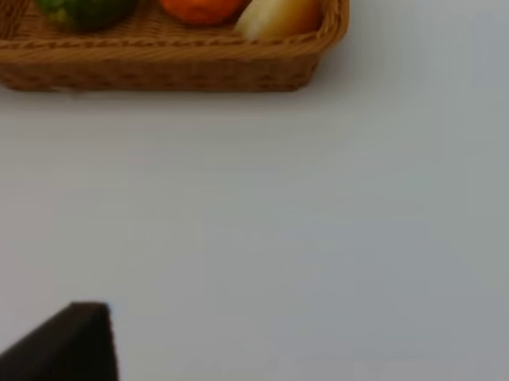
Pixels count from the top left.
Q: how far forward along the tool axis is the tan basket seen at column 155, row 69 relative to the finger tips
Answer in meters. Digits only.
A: 0.392
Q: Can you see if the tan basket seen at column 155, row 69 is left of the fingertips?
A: Yes.
